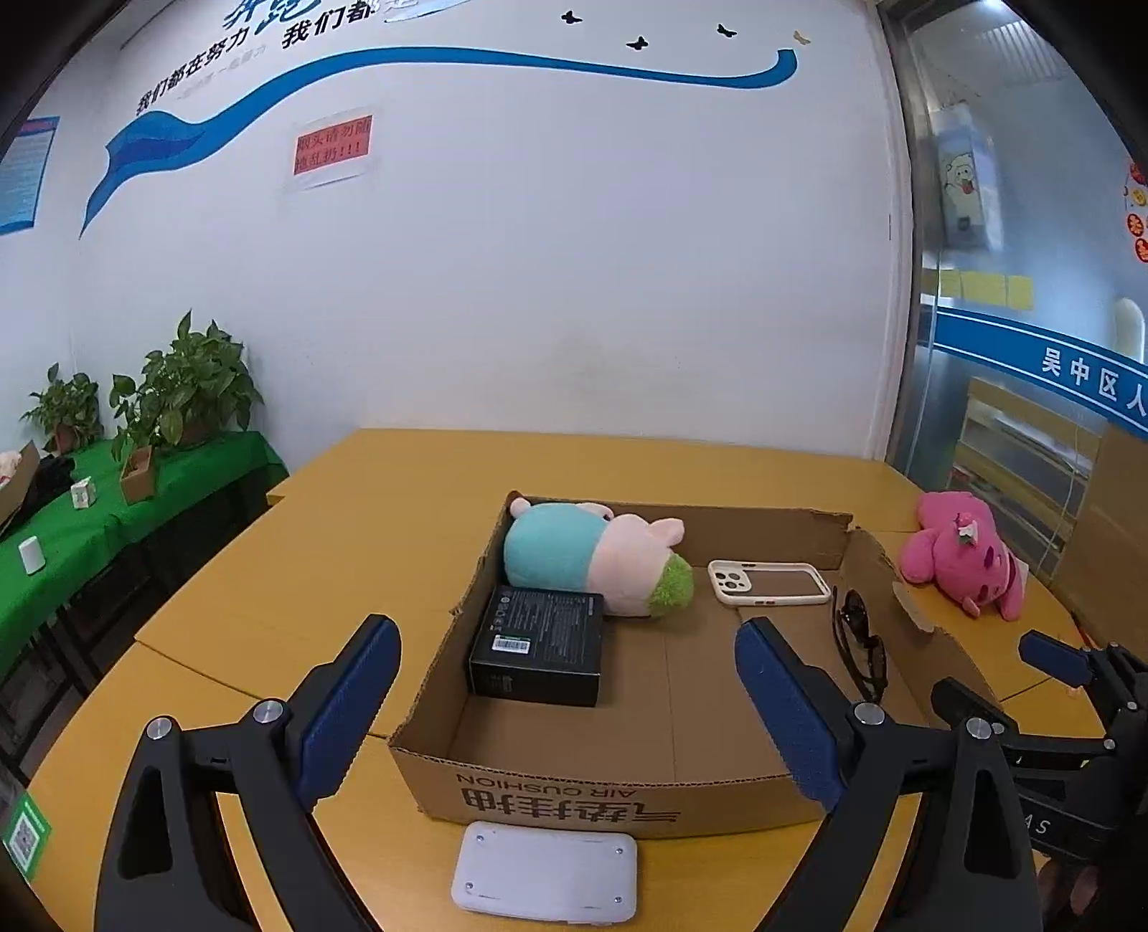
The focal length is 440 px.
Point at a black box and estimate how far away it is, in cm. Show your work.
Pixel: (539, 646)
Endpoints: (473, 638), (602, 653)
Span in the image = sqrt((602 - 473)**2 + (653 - 638)**2) = 130 px
Real span ~ 10.2 cm
Depth = focal length * real span / span in the image = 440 * 10.2 / 130 = 34.5 cm
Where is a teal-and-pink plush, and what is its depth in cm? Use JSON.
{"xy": [589, 556], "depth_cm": 39.6}
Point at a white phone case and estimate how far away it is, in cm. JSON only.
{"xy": [772, 583], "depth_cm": 48.0}
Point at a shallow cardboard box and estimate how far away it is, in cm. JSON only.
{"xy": [610, 793], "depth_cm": 19.3}
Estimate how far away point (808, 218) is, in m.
0.750
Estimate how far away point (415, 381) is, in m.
0.961
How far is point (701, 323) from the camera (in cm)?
88.0
